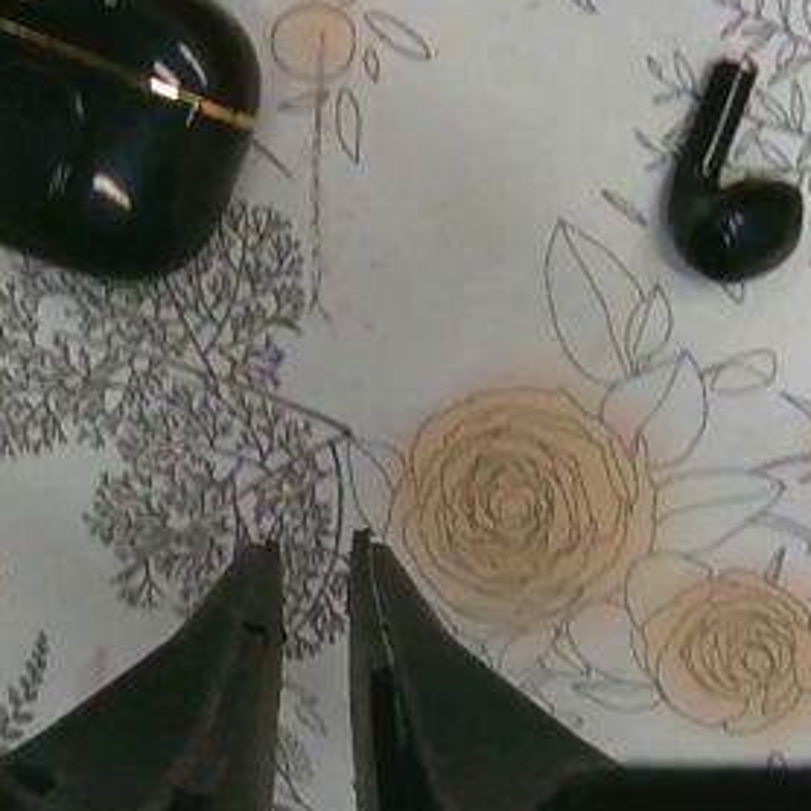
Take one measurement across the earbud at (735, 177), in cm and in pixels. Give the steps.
Actual size: about 3.1 cm
Edges: (735, 62), (735, 281)
Size in pixels = 281 - 62 = 219 px
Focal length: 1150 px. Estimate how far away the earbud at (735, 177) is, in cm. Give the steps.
Depth = focal length * actual size / size in pixels = 1150 * 3.1 / 219 = 16.3 cm
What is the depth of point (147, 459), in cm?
18.7
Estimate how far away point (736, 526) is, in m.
0.177
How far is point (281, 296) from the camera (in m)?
0.179
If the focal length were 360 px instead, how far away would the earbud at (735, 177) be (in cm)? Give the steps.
Depth = focal length * actual size / size in pixels = 360 * 3.1 / 219 = 5.1 cm
